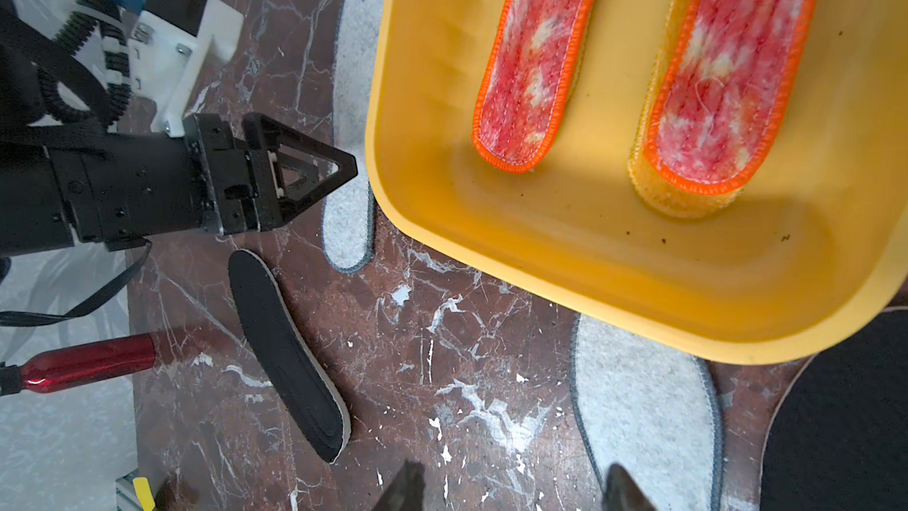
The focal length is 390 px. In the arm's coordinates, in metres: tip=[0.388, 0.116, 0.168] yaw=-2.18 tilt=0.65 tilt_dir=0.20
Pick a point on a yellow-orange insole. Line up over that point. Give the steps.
Yellow-orange insole: at (681, 202)
Going straight down, the gripper lands at: (635, 343)
Offset right in the picture ≈ 0.023 m
Offset up in the picture ≈ 0.075 m
Picture right, in the arm's axes = (cos(yaw), sin(yaw)) = (cos(-2.18), sin(-2.18)) = (-0.572, -0.820)
Picture up, in the arm's axes = (-sin(yaw), cos(yaw)) = (0.820, -0.572)
Move = offset right · picture right + offset up · picture up = 0.023 · (-0.572, -0.820) + 0.075 · (0.820, -0.572) = (0.048, -0.062) m
Target = tip + move = (0.388, 0.116) + (0.048, -0.062) = (0.436, 0.054) m
Distance to move = √(0.048² + (-0.062)²) = 0.078 m
Already lined up (within 0.02 m)? 0.078 ≥ 0.02, so no
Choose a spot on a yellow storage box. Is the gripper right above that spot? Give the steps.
Yellow storage box: at (627, 322)
Going straight down, the gripper lands at: (635, 343)
Offset right in the picture ≈ 0.008 m, ignoring height (the point only appears left of the landing spot because of the viewpoint)
Offset up in the picture ≈ 0.023 m
Picture right, in the arm's axes = (cos(yaw), sin(yaw)) = (cos(-2.18), sin(-2.18)) = (-0.572, -0.820)
Picture up, in the arm's axes = (-sin(yaw), cos(yaw)) = (0.820, -0.572)
Move = offset right · picture right + offset up · picture up = 0.008 · (-0.572, -0.820) + 0.023 · (0.820, -0.572) = (0.014, -0.020) m
Target = tip + move = (0.388, 0.116) + (0.014, -0.020) = (0.402, 0.096) m
Distance to move = √(0.014² + (-0.020)²) = 0.024 m
Lined up (within 0.02 m)? 0.024 ≥ 0.02, so no
